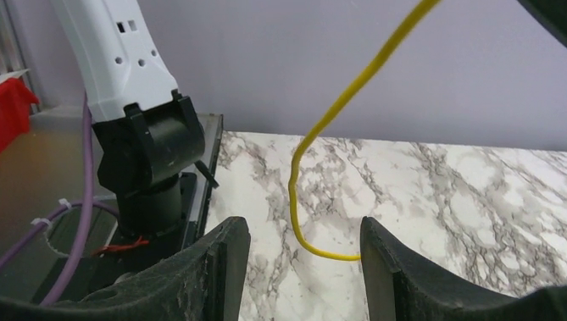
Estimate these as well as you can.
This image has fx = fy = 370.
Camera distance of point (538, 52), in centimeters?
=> Approx. 63.0 cm
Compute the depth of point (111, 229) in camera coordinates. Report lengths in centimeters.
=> Approx. 41.2 cm
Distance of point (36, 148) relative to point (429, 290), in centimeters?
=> Approx. 59.1 cm
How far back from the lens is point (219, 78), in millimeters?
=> Approx. 636 mm
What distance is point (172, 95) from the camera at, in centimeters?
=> Approx. 34.8 cm
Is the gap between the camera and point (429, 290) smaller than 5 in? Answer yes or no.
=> Yes
